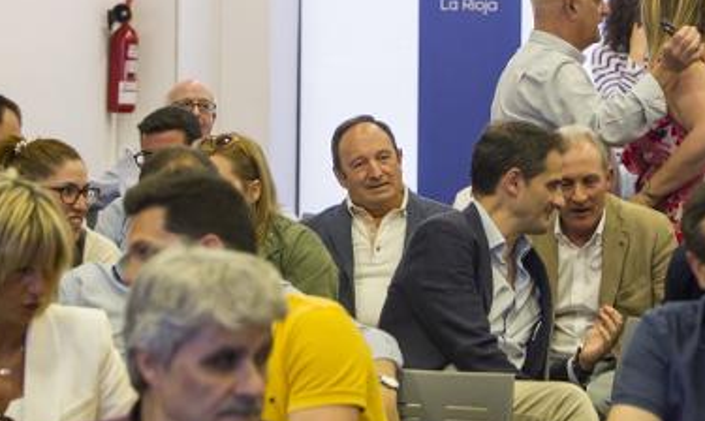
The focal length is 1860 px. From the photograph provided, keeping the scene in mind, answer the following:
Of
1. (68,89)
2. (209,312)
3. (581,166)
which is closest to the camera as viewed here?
(209,312)

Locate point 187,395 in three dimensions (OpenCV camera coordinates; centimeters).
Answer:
(-22, 25, 251)

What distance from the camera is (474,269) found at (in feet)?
16.9

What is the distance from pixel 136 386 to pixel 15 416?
32.4 inches

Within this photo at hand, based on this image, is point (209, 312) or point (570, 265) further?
point (570, 265)

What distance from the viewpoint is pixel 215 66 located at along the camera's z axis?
10.4 m

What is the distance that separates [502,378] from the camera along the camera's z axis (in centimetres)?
441

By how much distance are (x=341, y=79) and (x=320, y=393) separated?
292 inches

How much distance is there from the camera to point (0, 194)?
11.3 feet

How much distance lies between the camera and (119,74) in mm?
9893

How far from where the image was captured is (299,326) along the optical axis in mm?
3209

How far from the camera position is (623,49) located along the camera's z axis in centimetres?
760

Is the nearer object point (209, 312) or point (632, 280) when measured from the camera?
point (209, 312)

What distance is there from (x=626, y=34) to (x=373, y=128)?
1594 mm

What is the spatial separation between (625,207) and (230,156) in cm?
138

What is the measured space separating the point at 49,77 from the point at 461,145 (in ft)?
7.61

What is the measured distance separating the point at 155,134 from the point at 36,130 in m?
2.11

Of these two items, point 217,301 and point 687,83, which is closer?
point 217,301

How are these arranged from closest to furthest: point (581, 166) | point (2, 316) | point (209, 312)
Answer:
point (209, 312) → point (2, 316) → point (581, 166)

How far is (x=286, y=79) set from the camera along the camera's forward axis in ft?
34.1

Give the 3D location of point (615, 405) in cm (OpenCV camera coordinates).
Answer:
(47, 34, 330)

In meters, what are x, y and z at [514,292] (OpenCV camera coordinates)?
(0.46, 0.23, 5.35)

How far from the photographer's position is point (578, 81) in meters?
6.59
